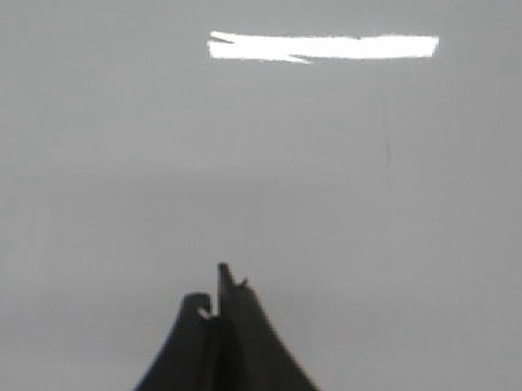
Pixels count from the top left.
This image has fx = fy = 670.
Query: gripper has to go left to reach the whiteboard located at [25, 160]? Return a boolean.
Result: true
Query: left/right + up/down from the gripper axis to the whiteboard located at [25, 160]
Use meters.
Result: You'd move 0.103 meters left and 0.056 meters down.
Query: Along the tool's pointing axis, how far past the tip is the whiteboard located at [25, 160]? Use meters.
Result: It's 0.237 meters.
